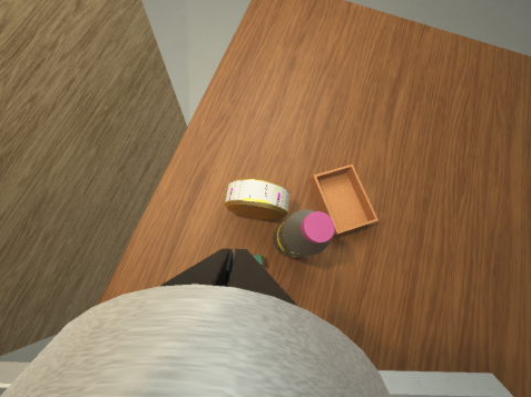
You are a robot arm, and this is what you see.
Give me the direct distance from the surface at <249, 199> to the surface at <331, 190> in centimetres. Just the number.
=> 15.9
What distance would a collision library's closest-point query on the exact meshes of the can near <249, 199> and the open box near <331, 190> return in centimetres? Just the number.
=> 5.4
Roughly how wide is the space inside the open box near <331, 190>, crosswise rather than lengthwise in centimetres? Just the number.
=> 5.8
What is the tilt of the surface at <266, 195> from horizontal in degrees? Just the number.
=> 12
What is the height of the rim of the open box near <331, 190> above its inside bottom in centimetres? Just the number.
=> 2.0
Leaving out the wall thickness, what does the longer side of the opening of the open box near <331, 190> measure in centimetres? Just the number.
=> 8.5
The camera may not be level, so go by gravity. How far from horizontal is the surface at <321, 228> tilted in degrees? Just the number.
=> 0
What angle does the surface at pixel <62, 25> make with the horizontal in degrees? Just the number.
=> 90
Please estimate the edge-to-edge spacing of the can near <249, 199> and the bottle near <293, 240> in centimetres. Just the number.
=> 0.5
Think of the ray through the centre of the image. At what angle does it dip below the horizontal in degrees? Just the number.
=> 73
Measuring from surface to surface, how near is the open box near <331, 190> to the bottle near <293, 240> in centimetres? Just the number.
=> 3.4
